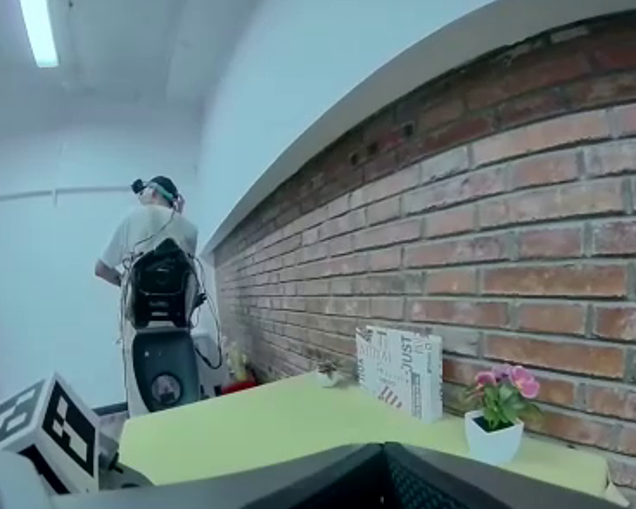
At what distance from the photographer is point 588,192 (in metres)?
0.254

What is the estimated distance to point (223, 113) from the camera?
1.718 meters

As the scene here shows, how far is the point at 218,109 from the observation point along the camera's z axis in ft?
6.340

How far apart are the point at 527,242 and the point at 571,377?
0.739ft

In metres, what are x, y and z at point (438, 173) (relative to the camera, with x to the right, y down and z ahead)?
(0.229, -0.173, 0.494)

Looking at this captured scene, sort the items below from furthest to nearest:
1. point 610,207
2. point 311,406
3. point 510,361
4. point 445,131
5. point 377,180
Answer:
point 377,180 > point 311,406 > point 445,131 > point 510,361 > point 610,207

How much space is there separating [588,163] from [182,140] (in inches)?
132.04

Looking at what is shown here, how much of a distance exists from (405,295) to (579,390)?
1.275 feet

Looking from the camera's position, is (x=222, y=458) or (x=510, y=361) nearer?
(x=510, y=361)

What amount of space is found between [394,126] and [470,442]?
26.65 inches

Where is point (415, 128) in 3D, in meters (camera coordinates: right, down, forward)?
(0.199, -0.289, 0.550)

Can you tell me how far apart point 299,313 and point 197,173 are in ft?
7.638

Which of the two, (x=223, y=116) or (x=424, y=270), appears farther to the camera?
(x=223, y=116)

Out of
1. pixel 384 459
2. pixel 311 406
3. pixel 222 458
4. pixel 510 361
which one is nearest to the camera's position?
pixel 384 459

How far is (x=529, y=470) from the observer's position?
19.8 cm

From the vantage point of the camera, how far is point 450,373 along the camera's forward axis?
0.429m

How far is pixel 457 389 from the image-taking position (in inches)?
16.17

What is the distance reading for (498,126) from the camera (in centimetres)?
38.4

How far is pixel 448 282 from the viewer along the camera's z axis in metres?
0.456

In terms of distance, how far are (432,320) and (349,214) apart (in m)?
0.382

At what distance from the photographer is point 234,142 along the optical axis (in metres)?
1.369

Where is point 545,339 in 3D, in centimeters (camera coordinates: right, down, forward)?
(34.1, 11.4, 28.5)
